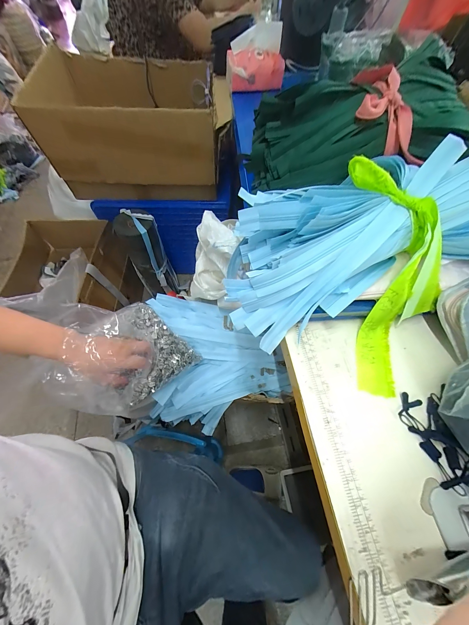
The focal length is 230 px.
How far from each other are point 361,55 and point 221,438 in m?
1.229

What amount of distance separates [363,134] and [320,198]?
17.3 cm

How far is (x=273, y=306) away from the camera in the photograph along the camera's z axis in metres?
0.349

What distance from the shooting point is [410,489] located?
29.0cm

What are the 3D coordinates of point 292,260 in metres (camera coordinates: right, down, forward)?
(0.079, -0.071, 0.305)

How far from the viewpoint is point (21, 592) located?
0.631ft

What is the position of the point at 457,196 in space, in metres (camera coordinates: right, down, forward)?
(0.319, -0.166, 0.322)

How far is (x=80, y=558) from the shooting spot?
0.806ft

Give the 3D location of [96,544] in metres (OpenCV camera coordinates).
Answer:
(-0.166, 0.279, 0.271)

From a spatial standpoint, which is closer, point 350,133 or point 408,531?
point 408,531

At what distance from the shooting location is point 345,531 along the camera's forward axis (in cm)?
27.2

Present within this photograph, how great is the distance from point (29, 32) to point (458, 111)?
2.291 meters

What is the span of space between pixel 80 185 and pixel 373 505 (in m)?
1.087

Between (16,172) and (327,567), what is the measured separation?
2.094m

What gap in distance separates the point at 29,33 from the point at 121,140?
1681mm

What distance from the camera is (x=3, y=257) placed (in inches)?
46.35

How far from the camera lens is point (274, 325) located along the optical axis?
0.358 m

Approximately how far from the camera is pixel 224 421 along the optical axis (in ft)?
3.015

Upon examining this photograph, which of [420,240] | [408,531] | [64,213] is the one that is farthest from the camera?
[64,213]

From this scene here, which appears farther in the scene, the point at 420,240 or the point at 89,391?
the point at 89,391

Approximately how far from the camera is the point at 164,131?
0.642m

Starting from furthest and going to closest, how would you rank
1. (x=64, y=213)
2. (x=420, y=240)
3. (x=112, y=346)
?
(x=64, y=213), (x=112, y=346), (x=420, y=240)

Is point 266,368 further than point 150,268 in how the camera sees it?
No
